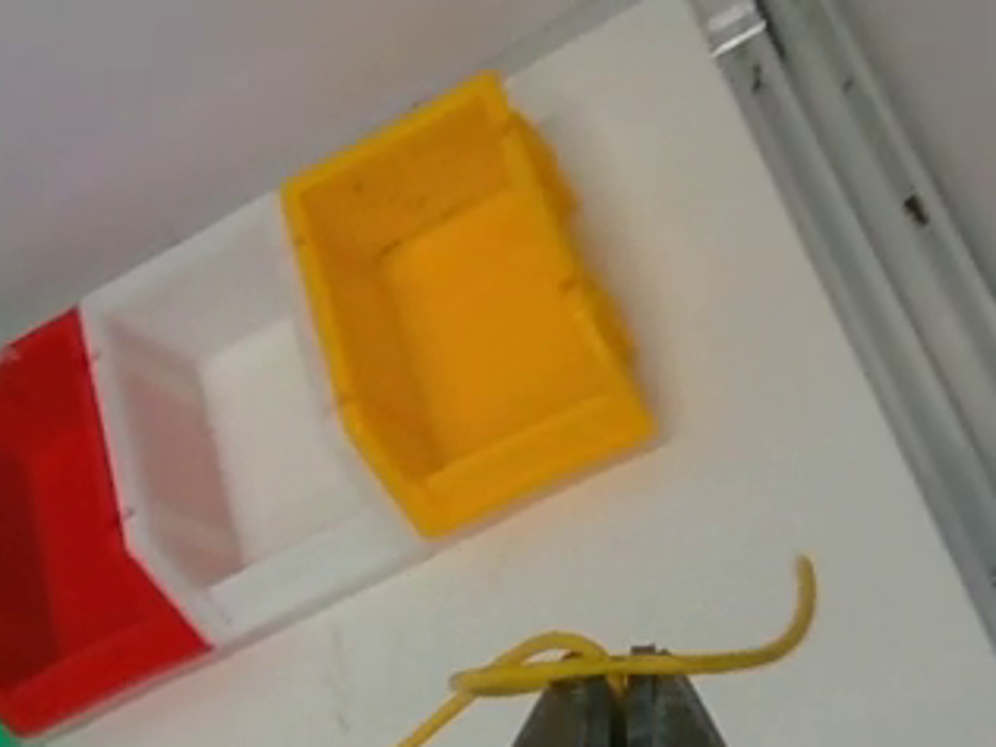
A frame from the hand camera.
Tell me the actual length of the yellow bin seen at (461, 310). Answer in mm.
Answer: I make the yellow bin seen at (461, 310) about 185 millimetres.
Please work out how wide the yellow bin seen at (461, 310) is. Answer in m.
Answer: Just about 0.123 metres.
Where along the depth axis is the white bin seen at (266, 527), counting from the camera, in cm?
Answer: I'd say 69.1 centimetres.
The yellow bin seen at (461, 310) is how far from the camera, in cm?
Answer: The depth is 68.0 centimetres.
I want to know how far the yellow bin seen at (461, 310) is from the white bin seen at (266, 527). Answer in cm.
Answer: The distance is about 14.9 centimetres.
